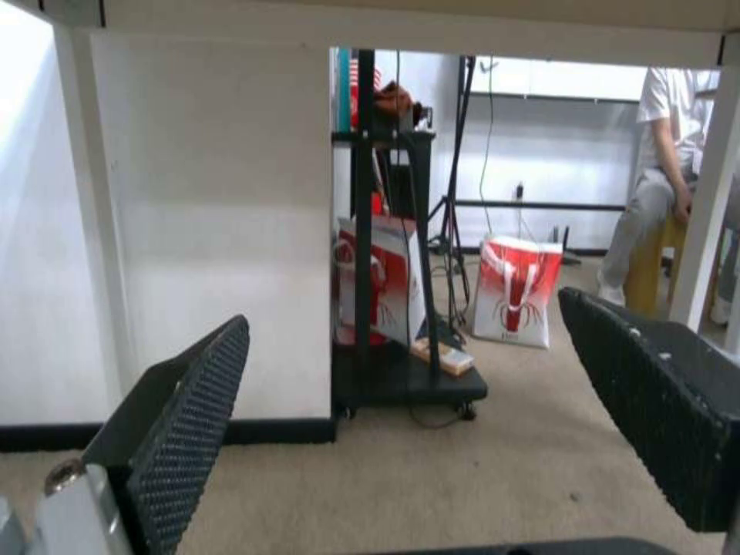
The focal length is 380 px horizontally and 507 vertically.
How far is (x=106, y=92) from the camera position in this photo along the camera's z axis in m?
0.708

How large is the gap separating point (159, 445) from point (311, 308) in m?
0.772

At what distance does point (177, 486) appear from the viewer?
77mm

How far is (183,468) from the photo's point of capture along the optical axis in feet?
0.260

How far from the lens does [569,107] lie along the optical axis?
2.801 meters

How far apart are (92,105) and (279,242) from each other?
376 mm

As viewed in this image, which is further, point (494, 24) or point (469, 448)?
point (469, 448)

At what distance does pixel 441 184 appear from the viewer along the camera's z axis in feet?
9.136

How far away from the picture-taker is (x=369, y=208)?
932mm

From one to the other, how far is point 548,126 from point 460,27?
2.540 meters

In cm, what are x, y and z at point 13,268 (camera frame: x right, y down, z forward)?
(-74.8, -2.9, 76.2)

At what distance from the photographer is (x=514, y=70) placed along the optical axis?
2424mm

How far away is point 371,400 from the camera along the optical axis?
950mm

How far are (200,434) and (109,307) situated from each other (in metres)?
0.808

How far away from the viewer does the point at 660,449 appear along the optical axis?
78 mm

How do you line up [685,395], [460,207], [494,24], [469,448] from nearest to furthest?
[685,395], [494,24], [469,448], [460,207]

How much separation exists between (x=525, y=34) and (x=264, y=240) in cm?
57.9

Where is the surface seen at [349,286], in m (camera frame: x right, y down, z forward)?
(-0.073, 0.001, 1.143)

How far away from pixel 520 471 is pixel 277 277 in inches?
24.69

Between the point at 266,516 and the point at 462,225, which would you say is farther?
the point at 462,225

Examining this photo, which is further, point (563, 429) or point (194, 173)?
point (563, 429)

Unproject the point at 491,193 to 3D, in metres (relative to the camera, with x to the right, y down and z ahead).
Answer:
(0.903, -0.537, 2.884)

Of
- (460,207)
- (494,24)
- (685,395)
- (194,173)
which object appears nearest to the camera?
(685,395)
